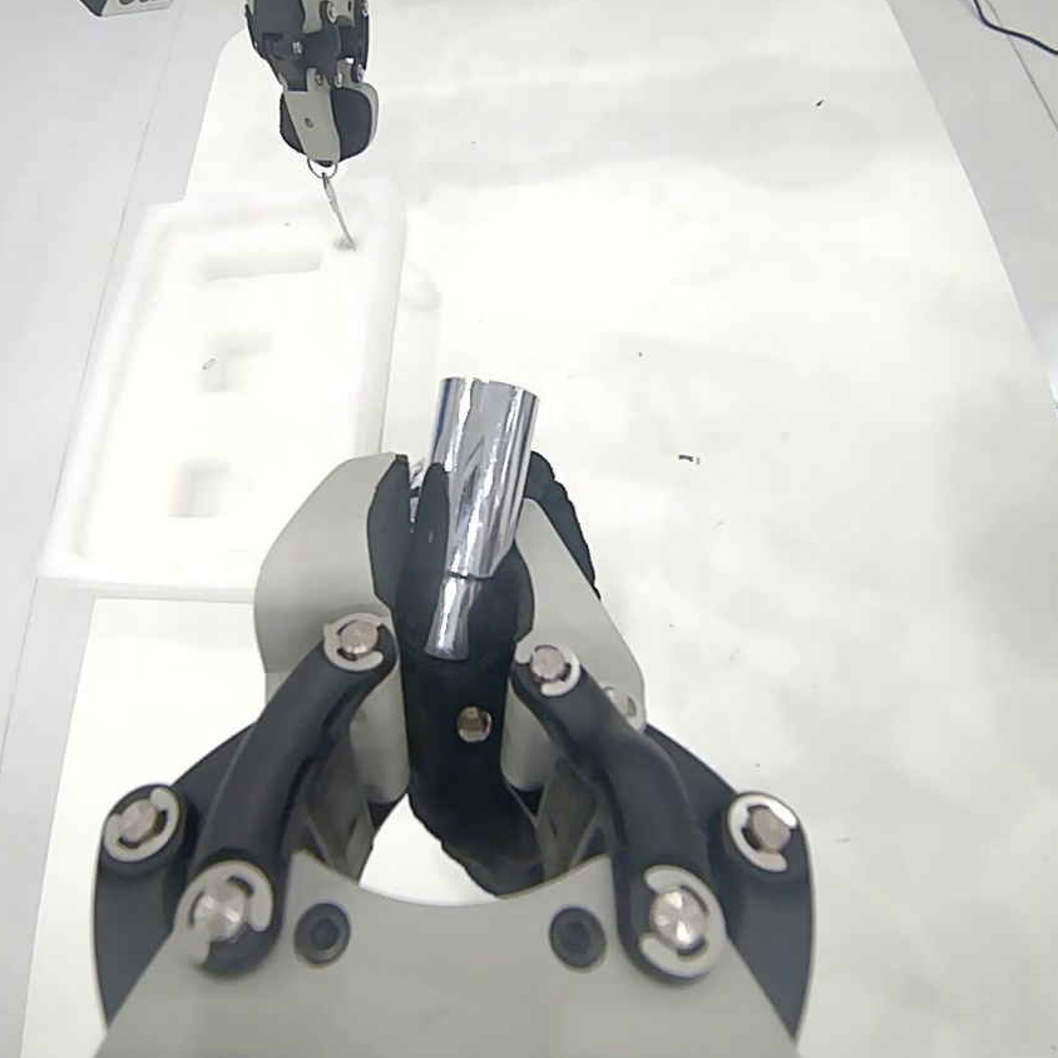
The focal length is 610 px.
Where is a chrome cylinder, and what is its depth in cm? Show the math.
Location: (485, 421)
Endpoints: (446, 658), (492, 381)
Apparent span = sqrt((492 - 446)^2 + (658 - 381)^2) = 281 px
Actual span ≈ 5.4 cm
Depth = focal length * actual span / apparent span = 610 * 5.4 / 281 = 11.7 cm
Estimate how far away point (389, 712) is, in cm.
9.0
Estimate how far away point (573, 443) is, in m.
0.373
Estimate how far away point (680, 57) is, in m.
0.466
